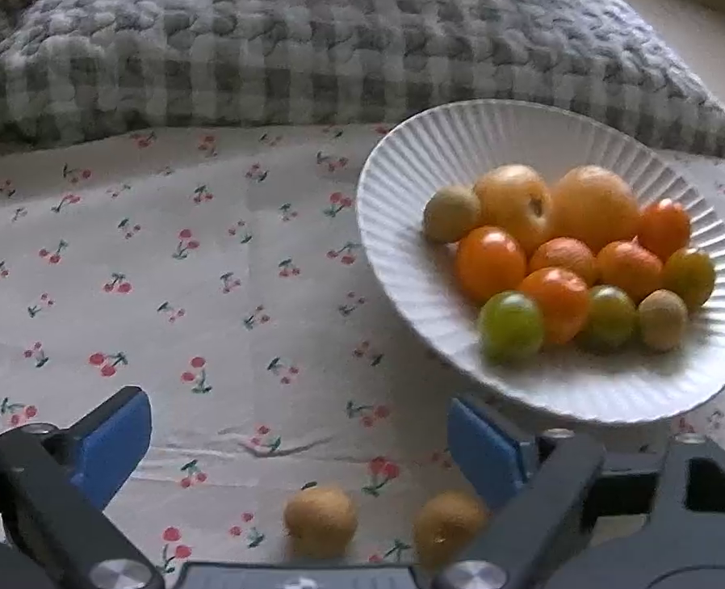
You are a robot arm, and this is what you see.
I need to know which of point x=581, y=401 and point x=458, y=3 is farther from the camera.
That's point x=458, y=3.
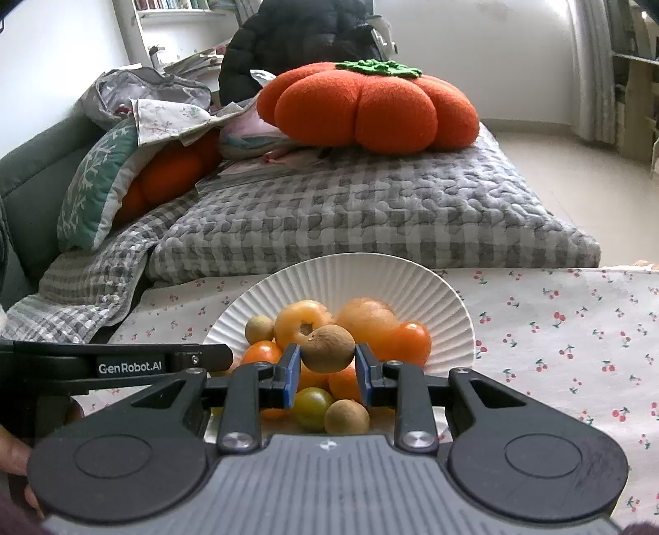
I need to know which of point x=94, y=235 and point x=324, y=272 is farther from the camera.
That's point x=94, y=235.
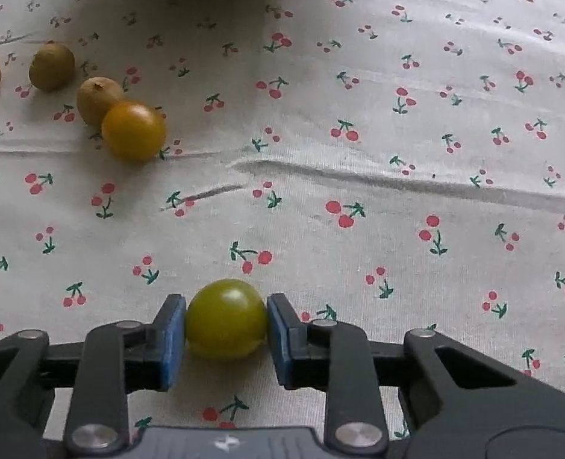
I need to know which of point x=235, y=58 and point x=218, y=396 is farther from the camera.
That's point x=235, y=58.
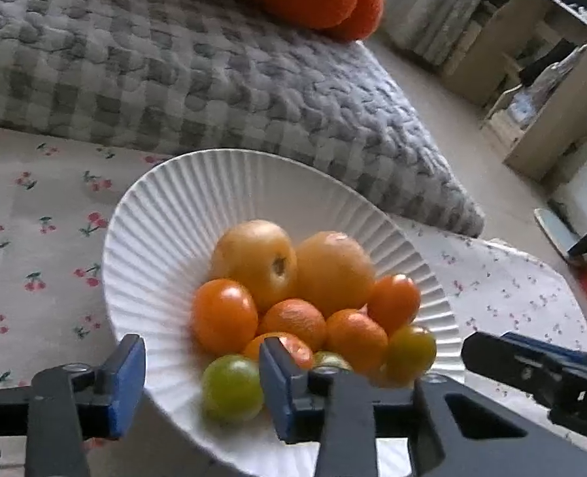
I need to know which of point x=489, y=31 and point x=280, y=230 is farther from the camera.
That's point x=489, y=31.
